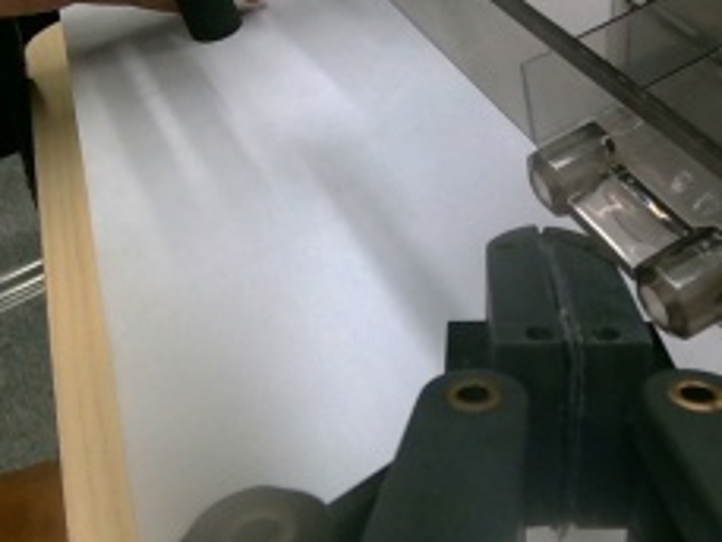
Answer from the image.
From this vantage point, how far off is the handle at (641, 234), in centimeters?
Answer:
roughly 9.1 centimeters
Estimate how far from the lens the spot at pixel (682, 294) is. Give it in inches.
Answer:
roughly 3.1 inches
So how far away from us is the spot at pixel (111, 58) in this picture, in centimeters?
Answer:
roughly 33.1 centimeters
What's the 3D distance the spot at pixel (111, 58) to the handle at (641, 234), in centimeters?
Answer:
roughly 29.7 centimeters
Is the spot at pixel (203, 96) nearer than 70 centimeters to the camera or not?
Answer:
yes
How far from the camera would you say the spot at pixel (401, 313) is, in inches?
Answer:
roughly 7.5 inches
